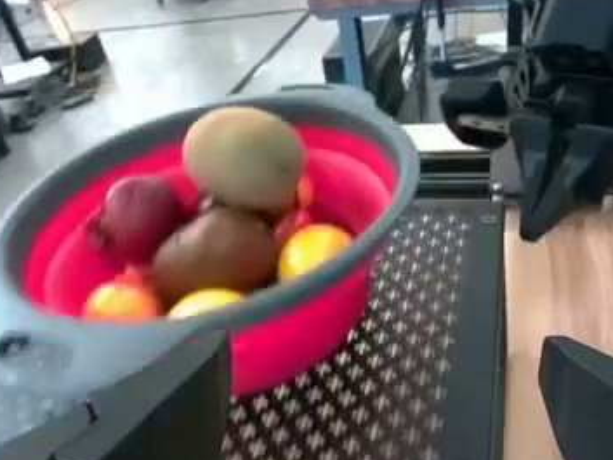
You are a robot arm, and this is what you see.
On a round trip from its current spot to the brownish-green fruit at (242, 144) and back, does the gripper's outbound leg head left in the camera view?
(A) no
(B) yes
B
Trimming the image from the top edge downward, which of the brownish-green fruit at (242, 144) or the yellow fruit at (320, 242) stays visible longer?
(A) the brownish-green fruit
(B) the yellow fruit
B
